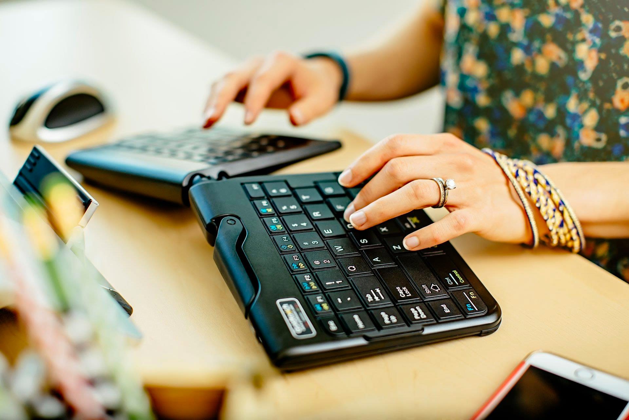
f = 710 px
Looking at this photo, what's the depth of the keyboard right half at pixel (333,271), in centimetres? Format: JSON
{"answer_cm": 37.5}
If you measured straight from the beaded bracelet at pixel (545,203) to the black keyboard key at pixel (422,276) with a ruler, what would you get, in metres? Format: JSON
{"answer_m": 0.113}
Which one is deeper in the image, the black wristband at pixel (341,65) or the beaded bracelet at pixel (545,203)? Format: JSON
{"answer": "black wristband"}
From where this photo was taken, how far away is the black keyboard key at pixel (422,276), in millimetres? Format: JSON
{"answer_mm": 385}
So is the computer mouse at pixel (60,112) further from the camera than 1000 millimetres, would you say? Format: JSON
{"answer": false}
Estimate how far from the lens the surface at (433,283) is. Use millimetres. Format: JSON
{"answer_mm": 382}
